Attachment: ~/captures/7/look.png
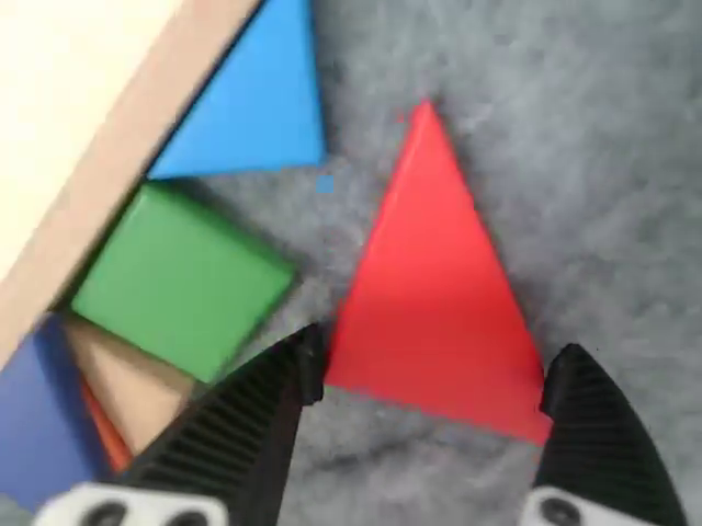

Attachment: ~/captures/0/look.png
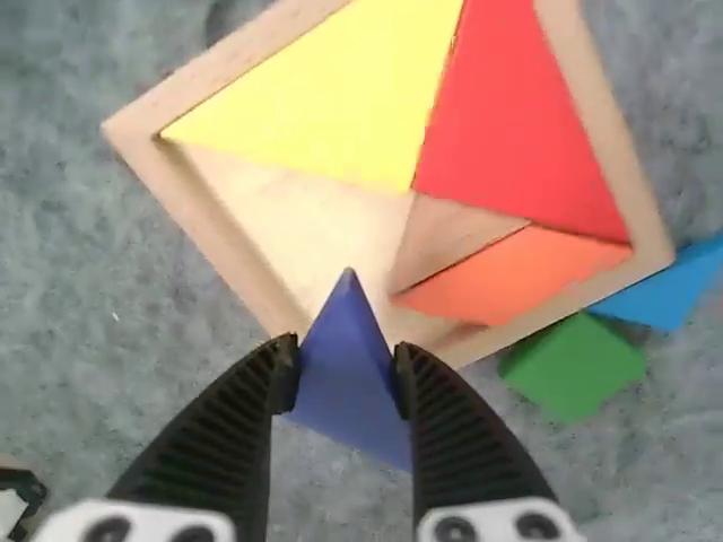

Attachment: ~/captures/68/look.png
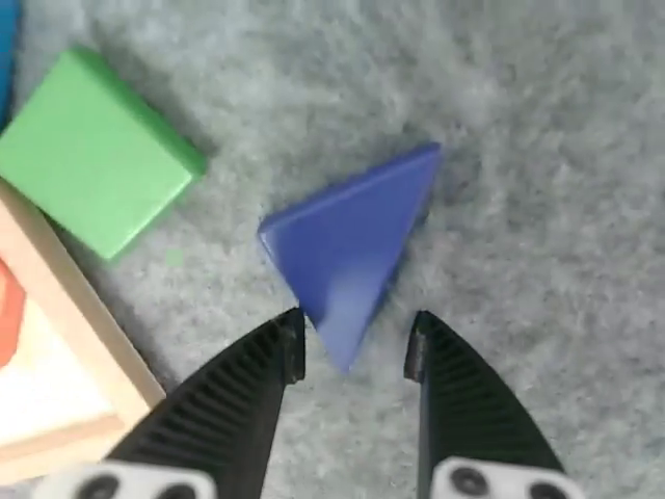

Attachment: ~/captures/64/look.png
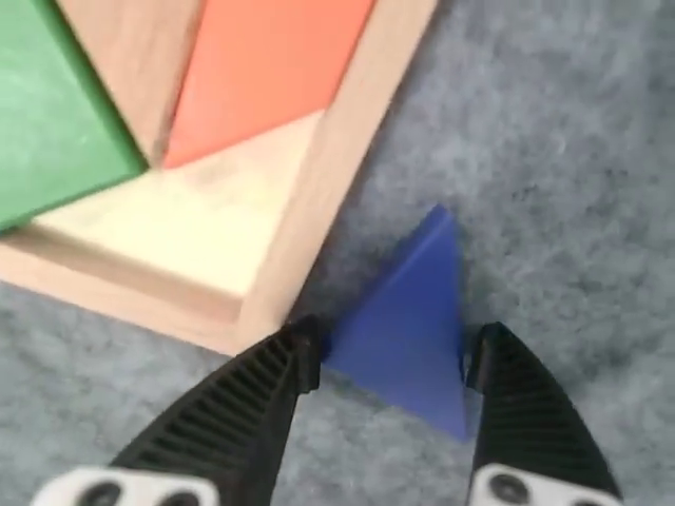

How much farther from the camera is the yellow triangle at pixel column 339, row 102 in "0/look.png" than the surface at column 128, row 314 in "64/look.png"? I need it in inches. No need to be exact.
1 inch

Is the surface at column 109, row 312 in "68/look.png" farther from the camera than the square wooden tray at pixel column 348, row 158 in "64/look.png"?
yes

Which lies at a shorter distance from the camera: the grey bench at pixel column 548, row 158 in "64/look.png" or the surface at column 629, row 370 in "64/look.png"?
the grey bench at pixel column 548, row 158 in "64/look.png"

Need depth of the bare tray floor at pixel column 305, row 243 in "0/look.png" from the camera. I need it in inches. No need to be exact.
6 inches

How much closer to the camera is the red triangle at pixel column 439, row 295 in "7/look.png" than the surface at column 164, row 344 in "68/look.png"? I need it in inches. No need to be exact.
1 inch

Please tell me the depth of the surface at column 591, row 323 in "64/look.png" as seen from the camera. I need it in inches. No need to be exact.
5 inches

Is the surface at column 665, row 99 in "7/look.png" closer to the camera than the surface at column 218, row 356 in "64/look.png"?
yes

